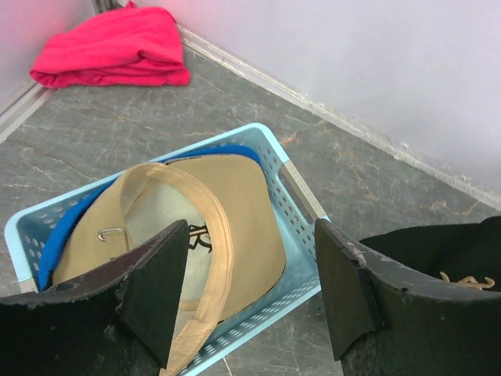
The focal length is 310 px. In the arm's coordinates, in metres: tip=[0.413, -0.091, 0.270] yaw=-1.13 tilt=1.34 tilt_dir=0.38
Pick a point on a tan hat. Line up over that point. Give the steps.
Tan hat: pixel (218, 192)
Spot straight below the gripper: (205, 289)
Error right in the picture ≈ 0.004 m
Error up in the picture ≈ 0.102 m
Picture right, in the arm's axes = (cos(yaw), sin(yaw)) = (cos(-1.13), sin(-1.13)) = (0.427, -0.904)
Picture up, in the arm's axes = (-sin(yaw), cos(yaw)) = (0.904, 0.427)
Move = error right × picture right + error up × picture up = 0.004 × (0.427, -0.904) + 0.102 × (0.904, 0.427) = (0.094, 0.040) m
Target = tip + move = (0.413, -0.091) + (0.094, 0.040) = (0.507, -0.051) m
Distance to move = √(0.094² + 0.040²) = 0.102 m
Lined up already (within 0.02 m)? 0.102 ≥ 0.02, so no
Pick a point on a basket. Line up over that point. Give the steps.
Basket: pixel (296, 207)
Spot straight below the gripper: (205, 289)
Error right in the picture ≈ 0.106 m
Error up in the picture ≈ 0.101 m
Picture right, in the arm's axes = (cos(yaw), sin(yaw)) = (cos(-1.13), sin(-1.13)) = (0.427, -0.904)
Picture up, in the arm's axes = (-sin(yaw), cos(yaw)) = (0.904, 0.427)
Move = error right × picture right + error up × picture up = 0.106 × (0.427, -0.904) + 0.101 × (0.904, 0.427) = (0.137, -0.053) m
Target = tip + move = (0.413, -0.091) + (0.137, -0.053) = (0.550, -0.144) m
Distance to move = √(0.137² + (-0.053)²) = 0.147 m
Lined up already (within 0.02 m)? 0.147 ≥ 0.02, so no
